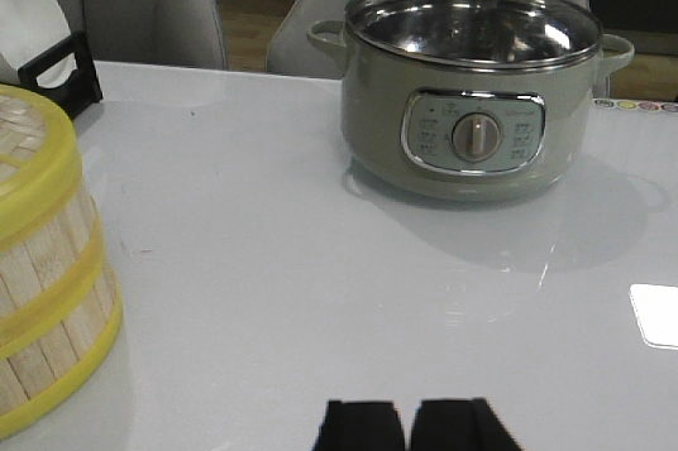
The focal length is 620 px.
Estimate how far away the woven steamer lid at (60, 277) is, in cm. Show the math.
Actual size ~ 18.2 cm
Edge pixels: (60, 110), (60, 402)
Apparent size = 402 - 110 = 292 px
Depth = focal length * actual size / apparent size = 620 * 18.2 / 292 = 38.6 cm
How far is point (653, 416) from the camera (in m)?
0.41
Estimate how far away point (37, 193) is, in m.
0.34
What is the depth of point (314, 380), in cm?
41.6
